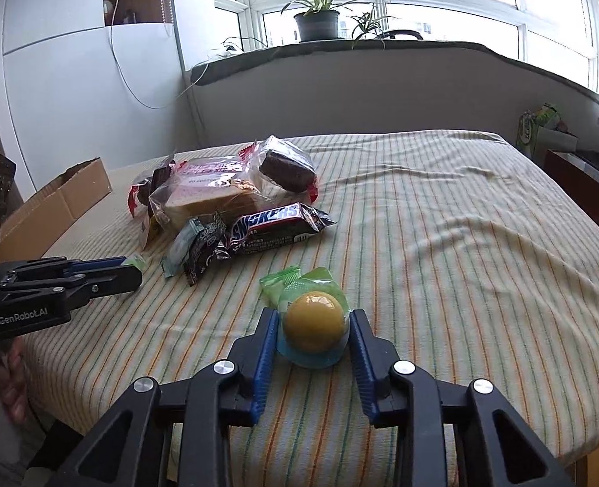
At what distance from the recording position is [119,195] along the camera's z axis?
346mm

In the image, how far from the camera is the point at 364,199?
0.22 meters

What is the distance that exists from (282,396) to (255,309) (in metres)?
0.05

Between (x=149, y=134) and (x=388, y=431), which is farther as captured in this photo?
(x=149, y=134)

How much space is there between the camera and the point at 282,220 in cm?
17.8

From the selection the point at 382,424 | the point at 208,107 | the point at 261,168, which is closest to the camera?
the point at 382,424

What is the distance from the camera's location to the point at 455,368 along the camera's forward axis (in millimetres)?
97

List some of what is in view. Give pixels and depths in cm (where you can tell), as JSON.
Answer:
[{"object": "yellow jelly cup", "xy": [313, 328], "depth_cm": 10.2}, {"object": "green wrapper", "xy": [283, 280]}, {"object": "cardboard box", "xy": [56, 206]}]

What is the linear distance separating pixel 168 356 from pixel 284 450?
79 mm

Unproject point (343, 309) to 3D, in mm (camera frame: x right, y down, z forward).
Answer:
(19, 29, 115)

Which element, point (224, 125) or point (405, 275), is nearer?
point (405, 275)

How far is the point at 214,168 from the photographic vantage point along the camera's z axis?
0.23 m

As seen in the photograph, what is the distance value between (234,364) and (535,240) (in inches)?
8.19

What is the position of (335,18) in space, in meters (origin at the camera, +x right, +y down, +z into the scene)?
(0.106, -0.711, 0.623)

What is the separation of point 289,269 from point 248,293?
0.095ft

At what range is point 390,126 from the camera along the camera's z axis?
2.329 ft

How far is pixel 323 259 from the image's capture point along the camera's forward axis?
167 millimetres

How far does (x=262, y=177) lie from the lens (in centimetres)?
23.1
